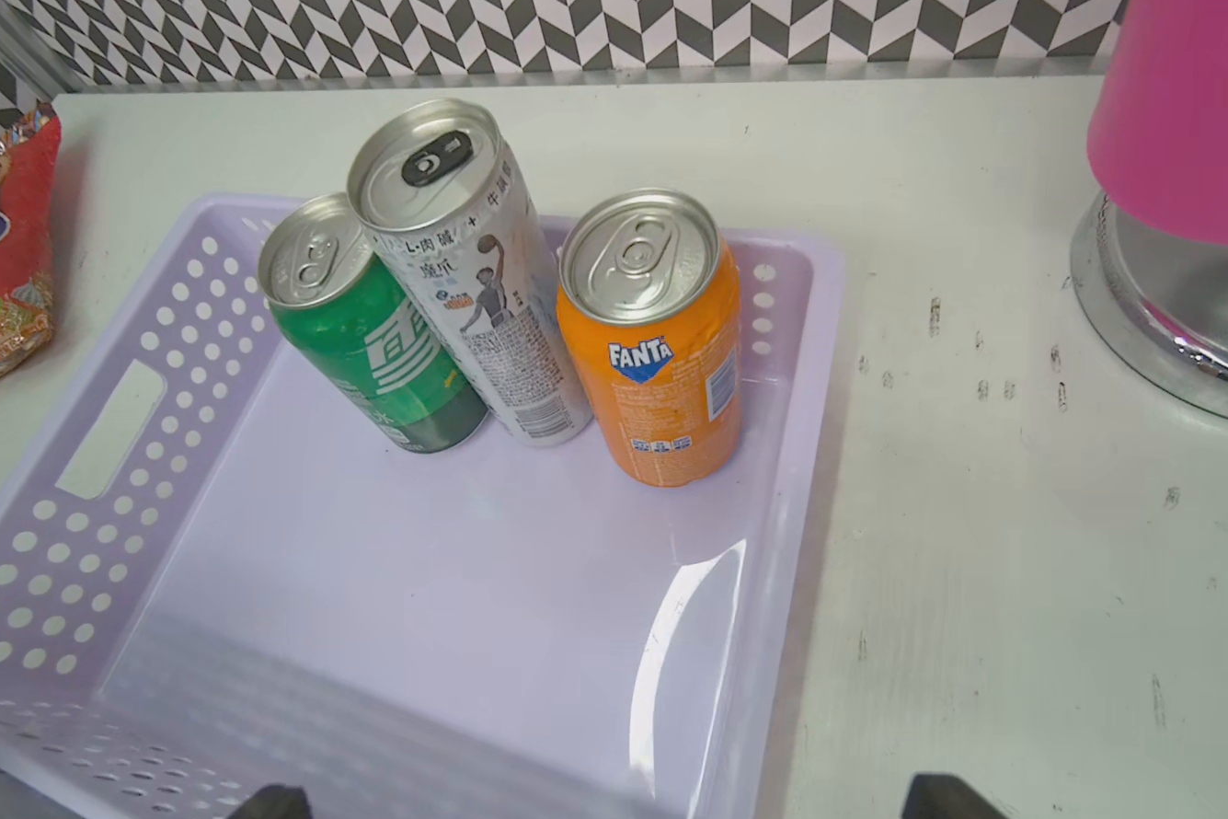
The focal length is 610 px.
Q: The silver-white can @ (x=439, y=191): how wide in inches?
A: 2.0 in.
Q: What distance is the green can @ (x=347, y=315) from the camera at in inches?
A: 9.3 in.
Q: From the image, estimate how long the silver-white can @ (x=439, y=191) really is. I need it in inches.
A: 6.0 in.
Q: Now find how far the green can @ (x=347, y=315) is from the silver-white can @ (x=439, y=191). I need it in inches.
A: 2.6 in.
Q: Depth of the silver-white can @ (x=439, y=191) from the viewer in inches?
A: 7.7 in.
